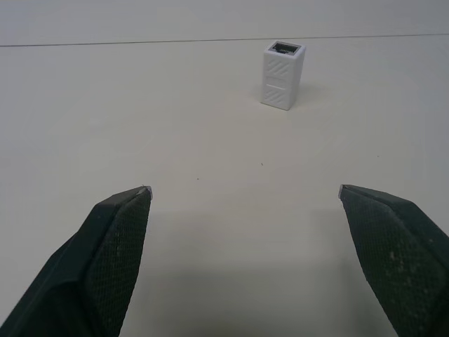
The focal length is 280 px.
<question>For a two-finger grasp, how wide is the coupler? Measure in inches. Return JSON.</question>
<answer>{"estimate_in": 0.9}</answer>
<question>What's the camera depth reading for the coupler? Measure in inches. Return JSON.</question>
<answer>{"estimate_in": 6.5}</answer>
